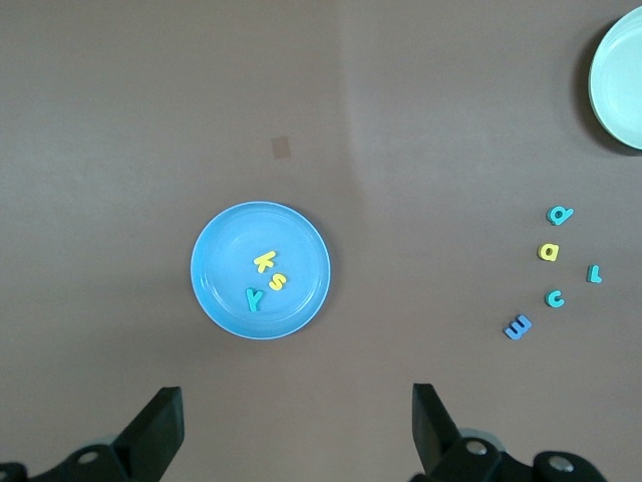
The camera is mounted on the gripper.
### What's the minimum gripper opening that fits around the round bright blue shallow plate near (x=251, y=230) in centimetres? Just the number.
19.7

